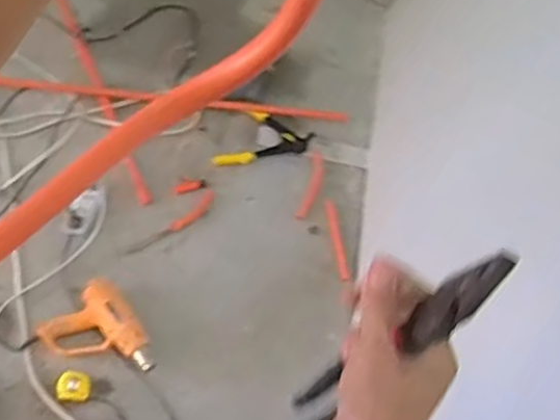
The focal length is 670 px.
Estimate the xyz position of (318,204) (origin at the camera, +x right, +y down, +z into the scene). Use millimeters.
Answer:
(105, -16, 1839)

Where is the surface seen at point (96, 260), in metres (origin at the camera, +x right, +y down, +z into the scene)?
(-0.457, 0.125, 1.664)

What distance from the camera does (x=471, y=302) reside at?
420 mm

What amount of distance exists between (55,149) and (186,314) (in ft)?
1.93

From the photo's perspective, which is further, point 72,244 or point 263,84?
point 263,84

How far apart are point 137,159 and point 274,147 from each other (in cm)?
39.4

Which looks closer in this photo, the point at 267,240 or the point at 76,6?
the point at 267,240

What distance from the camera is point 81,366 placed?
1.53m

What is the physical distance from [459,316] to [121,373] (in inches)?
49.88

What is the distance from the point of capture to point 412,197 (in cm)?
170.0

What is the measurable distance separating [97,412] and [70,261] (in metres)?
0.38

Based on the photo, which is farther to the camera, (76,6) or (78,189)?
(76,6)

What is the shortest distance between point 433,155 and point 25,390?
1101 mm

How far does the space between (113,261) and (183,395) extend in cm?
38.2

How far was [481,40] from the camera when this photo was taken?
1.59 meters

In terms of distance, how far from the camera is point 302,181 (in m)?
1.87

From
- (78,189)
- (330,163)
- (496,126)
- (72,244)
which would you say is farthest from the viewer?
(330,163)

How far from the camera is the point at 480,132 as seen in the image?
1523mm

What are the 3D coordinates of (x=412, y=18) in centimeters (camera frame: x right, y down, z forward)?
(39.1, -56.3, 198.7)

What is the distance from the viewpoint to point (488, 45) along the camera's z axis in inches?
61.42

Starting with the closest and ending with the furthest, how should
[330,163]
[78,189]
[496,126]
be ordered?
[78,189], [496,126], [330,163]

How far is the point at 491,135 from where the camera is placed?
1471 millimetres

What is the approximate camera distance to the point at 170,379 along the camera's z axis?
154.3 centimetres
